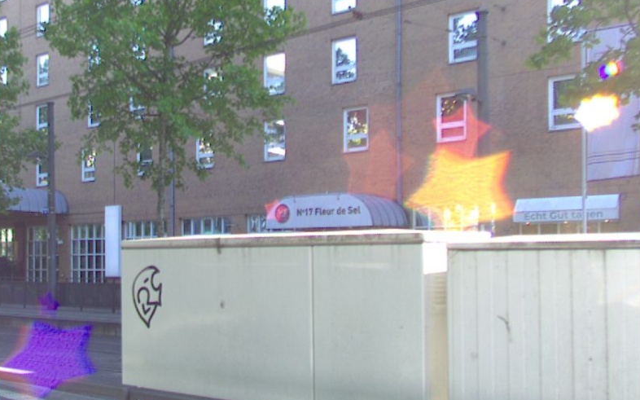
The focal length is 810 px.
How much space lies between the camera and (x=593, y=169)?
2383 cm

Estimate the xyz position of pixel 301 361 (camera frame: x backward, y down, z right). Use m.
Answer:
(-14.06, 2.69, -0.33)

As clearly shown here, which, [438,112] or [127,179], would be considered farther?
[438,112]

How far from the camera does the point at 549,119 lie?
29.3 meters

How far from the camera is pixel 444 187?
101 feet

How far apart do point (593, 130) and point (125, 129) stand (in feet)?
51.5

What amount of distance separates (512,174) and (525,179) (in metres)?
0.44

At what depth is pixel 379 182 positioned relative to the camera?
32.3 m

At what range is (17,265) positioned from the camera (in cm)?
4334

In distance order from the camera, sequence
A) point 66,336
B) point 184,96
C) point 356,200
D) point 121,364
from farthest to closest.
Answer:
point 356,200 > point 184,96 > point 66,336 > point 121,364

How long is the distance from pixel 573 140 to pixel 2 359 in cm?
2104

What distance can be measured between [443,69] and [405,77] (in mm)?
1434

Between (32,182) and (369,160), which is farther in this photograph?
(32,182)

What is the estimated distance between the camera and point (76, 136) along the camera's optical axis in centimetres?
4180

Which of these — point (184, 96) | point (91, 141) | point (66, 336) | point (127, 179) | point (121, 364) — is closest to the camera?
point (121, 364)

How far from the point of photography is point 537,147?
29387 mm

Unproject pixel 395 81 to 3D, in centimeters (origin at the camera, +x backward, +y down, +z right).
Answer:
(-3225, -433, 268)

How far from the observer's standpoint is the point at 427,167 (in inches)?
1235

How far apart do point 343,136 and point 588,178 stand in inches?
454

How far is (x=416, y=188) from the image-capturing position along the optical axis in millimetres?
31547

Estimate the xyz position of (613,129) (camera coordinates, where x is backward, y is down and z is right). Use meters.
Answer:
(-23.59, -1.74, 7.52)

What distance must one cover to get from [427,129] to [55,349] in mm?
19099

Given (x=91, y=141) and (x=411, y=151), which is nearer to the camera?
(x=411, y=151)
